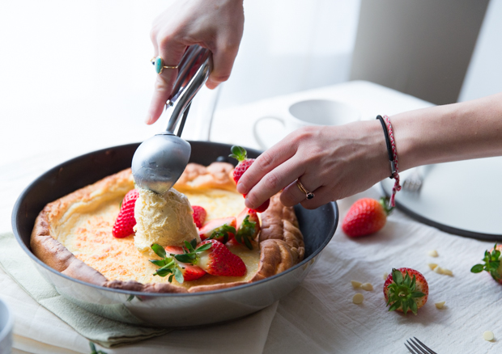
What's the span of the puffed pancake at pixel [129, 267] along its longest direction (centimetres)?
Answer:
24.2 centimeters.
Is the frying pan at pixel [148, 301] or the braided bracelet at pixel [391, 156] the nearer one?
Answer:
The frying pan is nearer the lens.
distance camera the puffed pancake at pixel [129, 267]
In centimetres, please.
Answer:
That's 52.8 centimeters.
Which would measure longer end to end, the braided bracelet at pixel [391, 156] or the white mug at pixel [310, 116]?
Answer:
It'd be the white mug.
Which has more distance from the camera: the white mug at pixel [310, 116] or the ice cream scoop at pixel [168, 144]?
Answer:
The more distant is the white mug.
